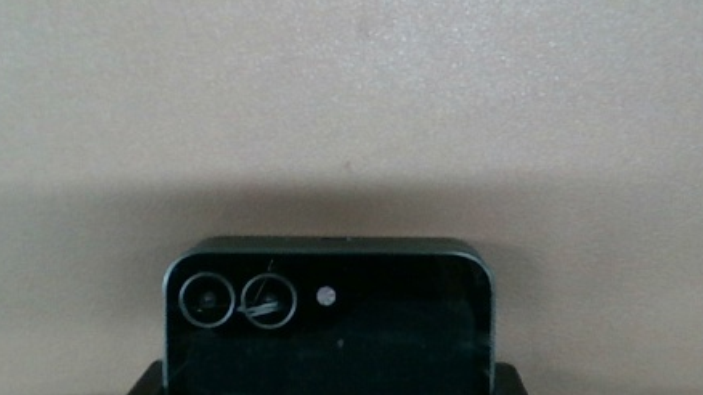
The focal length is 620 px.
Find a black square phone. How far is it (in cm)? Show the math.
Location: (329, 362)
Edge pixels: (166, 383), (491, 383)
Size in pixels = 491 − 166 = 325 px
Physical size ≈ 6.9 cm
Depth = focal length × physical size / size in pixels = 620 × 6.9 / 325 = 13.2 cm
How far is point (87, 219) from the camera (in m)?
0.147
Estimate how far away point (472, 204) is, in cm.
14.6
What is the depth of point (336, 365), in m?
0.131
